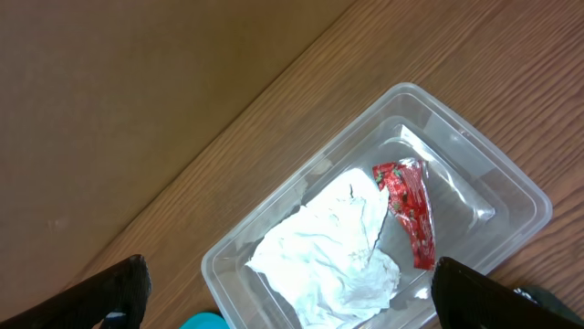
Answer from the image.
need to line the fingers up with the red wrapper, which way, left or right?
Right
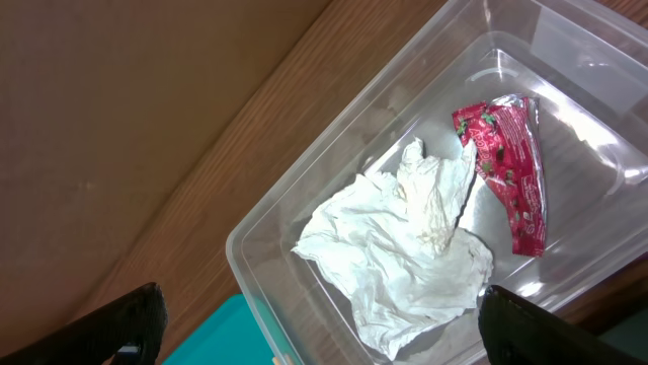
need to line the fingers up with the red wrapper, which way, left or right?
Right
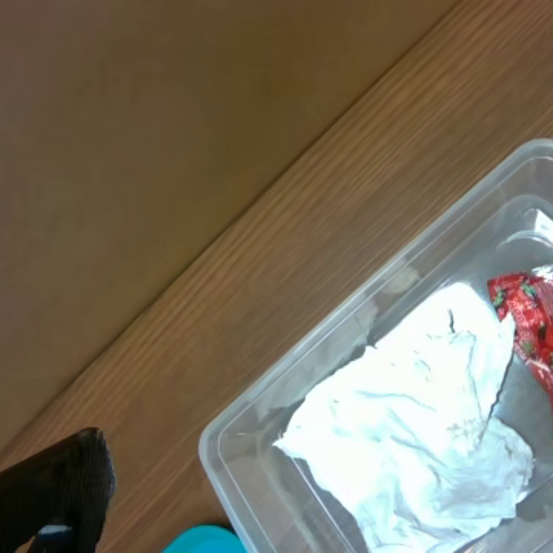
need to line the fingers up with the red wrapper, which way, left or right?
Right
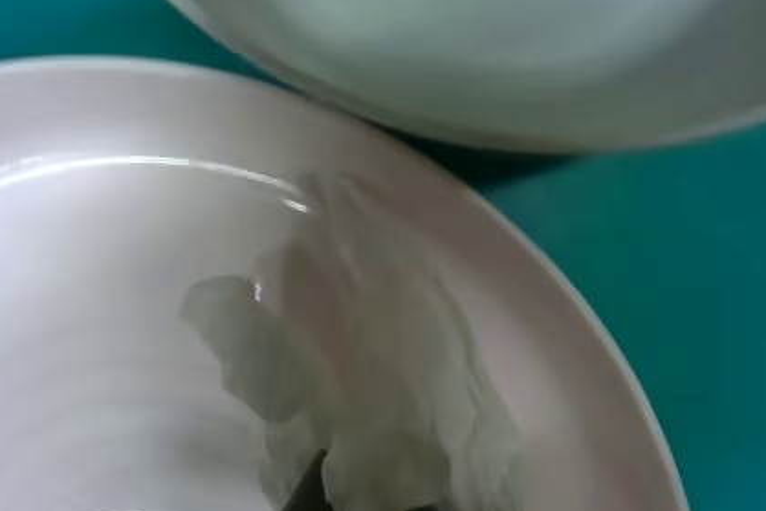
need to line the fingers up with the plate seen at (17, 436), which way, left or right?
Left
